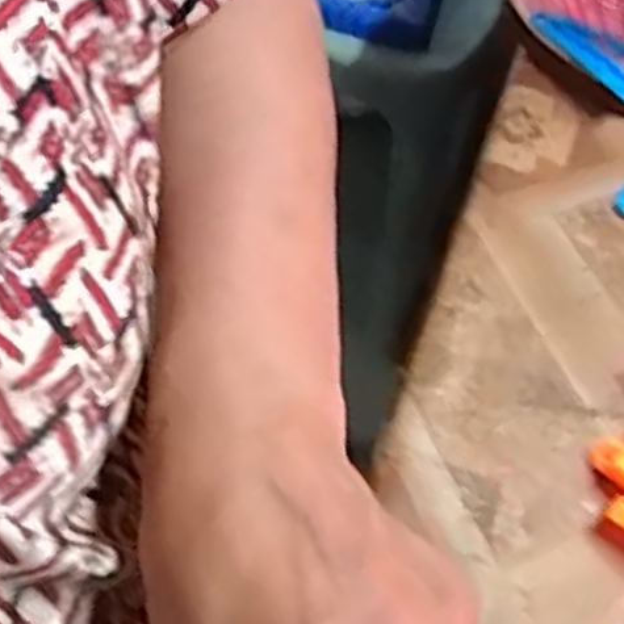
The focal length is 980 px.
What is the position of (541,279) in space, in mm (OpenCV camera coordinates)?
(101, -14, 429)

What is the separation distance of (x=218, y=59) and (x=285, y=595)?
0.18 m

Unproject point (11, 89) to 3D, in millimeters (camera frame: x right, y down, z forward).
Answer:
(-64, -47, 210)

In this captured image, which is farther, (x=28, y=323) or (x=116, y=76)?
(x=116, y=76)

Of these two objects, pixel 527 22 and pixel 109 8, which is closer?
pixel 109 8

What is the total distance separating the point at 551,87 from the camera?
0.51 metres

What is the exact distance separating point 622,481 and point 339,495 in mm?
149

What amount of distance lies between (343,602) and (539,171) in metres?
0.30

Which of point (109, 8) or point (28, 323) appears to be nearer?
point (28, 323)

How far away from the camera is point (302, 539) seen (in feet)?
0.79

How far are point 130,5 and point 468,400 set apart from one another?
20.2 centimetres

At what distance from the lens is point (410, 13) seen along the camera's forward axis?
3.376 ft

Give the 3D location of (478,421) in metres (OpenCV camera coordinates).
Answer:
(0.064, 0.042, 0.377)

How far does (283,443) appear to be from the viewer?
26.3 cm

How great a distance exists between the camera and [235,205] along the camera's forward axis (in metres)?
0.31

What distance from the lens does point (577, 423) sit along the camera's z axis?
0.38 meters

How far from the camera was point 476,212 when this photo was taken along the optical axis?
446 millimetres

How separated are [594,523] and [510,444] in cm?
4.1

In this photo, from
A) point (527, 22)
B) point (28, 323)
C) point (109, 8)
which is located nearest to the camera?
point (28, 323)

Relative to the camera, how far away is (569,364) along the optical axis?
1.321 feet

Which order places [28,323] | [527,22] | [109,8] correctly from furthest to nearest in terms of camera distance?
[527,22] → [109,8] → [28,323]

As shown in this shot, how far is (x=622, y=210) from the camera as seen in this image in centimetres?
46.4

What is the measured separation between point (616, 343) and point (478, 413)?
7.7 cm
